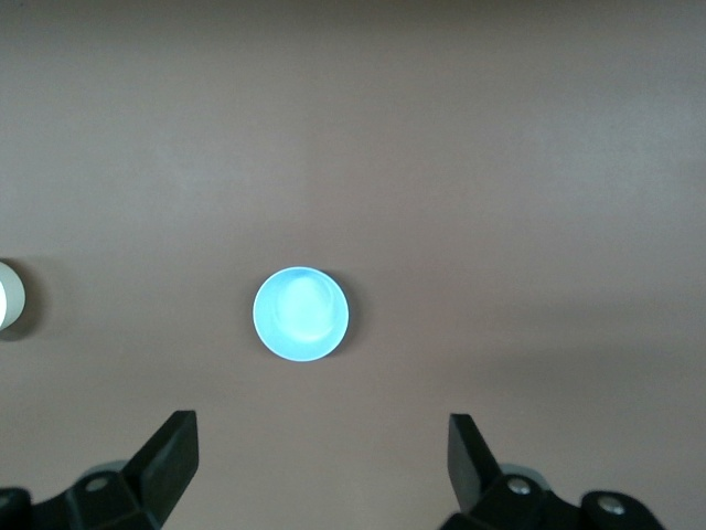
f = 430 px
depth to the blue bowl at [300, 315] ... 22.7 in
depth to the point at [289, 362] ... 23.1 in
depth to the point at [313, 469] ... 23.6 in
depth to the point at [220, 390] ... 23.4 in
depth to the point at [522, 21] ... 20.6 in
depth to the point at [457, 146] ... 21.3 in
